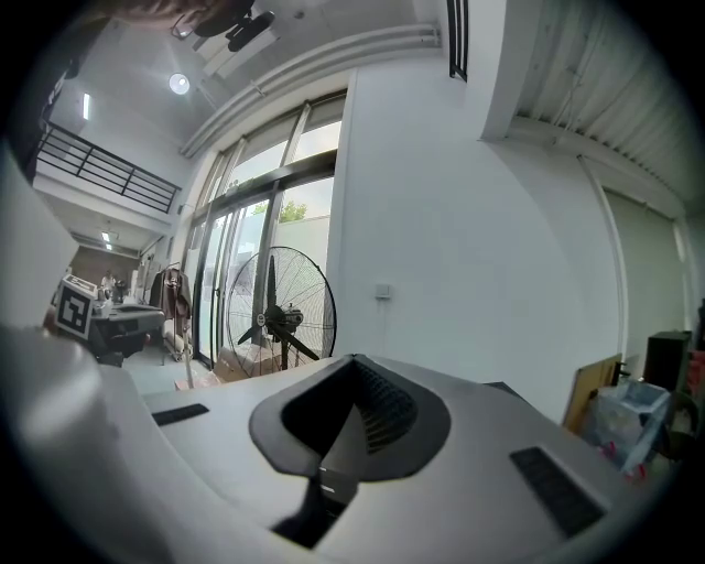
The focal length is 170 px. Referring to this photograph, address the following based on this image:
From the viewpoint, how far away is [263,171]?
2.168m

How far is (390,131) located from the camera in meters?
1.151

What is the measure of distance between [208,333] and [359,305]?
8.490 ft

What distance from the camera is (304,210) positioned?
175.8cm

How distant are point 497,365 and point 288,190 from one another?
8.541 ft

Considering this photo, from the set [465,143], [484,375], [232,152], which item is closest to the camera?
[484,375]

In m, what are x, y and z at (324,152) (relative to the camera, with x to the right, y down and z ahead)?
(-0.357, -1.449, 1.679)

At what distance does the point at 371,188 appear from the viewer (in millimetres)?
1113

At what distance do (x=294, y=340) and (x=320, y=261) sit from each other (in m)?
0.932

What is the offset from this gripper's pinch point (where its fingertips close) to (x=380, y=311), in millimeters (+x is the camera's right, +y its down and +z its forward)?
(161, 158, 874)

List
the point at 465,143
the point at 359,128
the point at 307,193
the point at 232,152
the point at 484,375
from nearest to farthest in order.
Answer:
the point at 484,375, the point at 465,143, the point at 359,128, the point at 307,193, the point at 232,152

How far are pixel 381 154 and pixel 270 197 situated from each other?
1481mm

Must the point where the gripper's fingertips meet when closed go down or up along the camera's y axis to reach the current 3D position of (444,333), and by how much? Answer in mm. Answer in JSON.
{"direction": "down", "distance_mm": 269}

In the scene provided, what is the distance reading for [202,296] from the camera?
2.204 metres

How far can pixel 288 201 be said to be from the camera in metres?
1.868

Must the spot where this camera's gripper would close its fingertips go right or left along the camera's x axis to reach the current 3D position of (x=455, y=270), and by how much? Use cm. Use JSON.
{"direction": "right", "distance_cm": 58.7}

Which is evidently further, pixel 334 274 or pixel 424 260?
pixel 334 274

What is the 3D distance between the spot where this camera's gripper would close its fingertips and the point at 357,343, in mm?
966

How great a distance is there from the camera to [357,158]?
47.10 inches

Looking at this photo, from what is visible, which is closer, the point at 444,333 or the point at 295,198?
the point at 444,333

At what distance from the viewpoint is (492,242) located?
0.823 metres

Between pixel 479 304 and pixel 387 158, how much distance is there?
1.203 meters

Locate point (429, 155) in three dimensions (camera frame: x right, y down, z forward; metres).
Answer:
(0.549, -0.891, 1.018)

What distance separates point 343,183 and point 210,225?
111.90 inches

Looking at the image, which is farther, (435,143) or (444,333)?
(435,143)

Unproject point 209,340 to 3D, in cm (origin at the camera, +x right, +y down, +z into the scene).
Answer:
(-219.5, 98.4, 196.2)

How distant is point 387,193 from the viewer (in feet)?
3.522
